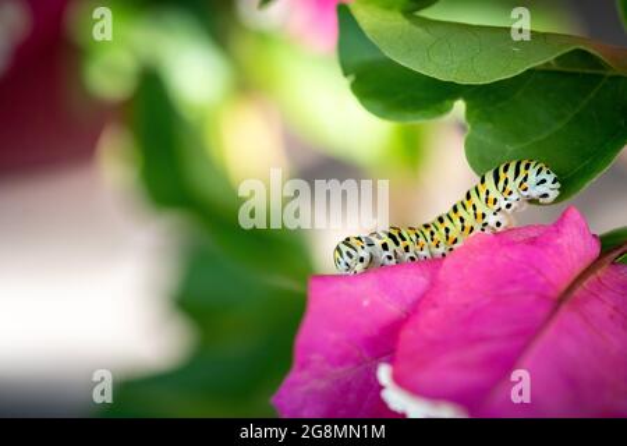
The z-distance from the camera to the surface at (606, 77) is 265 mm.
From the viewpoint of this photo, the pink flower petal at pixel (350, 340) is 240 mm away.
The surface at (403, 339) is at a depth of 234 mm.
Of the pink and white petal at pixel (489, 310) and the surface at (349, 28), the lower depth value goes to the pink and white petal at pixel (489, 310).
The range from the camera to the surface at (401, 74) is 283 mm.
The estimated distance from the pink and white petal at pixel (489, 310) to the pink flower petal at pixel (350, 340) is 21 mm.
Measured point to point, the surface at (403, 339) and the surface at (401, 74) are 64 mm apart.
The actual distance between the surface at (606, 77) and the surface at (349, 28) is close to 47 mm.
